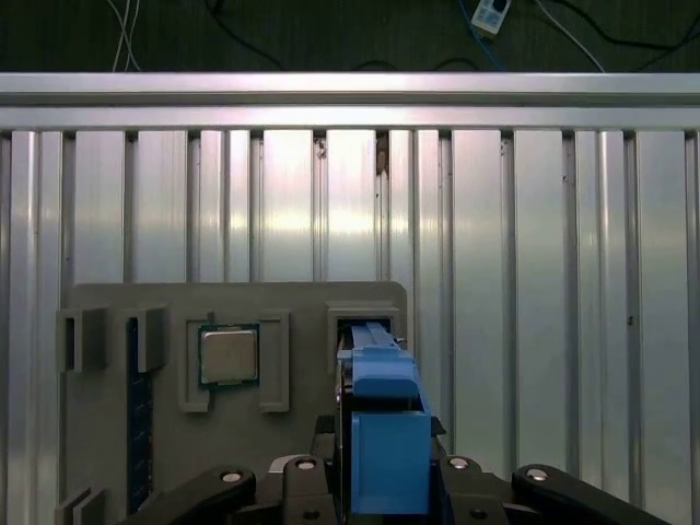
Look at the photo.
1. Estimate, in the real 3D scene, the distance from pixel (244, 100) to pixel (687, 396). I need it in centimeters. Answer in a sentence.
A straight line from pixel (244, 100) to pixel (687, 396) would be 34.1 cm long.
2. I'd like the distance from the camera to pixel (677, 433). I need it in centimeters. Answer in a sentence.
From where the picture was taken, pixel (677, 433) is about 27.3 cm away.
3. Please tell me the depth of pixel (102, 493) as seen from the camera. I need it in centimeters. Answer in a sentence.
Measured from the camera, pixel (102, 493) is 25.8 cm away.
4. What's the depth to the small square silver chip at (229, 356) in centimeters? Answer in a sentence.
The z-distance from the camera to the small square silver chip at (229, 356) is 25.3 cm.
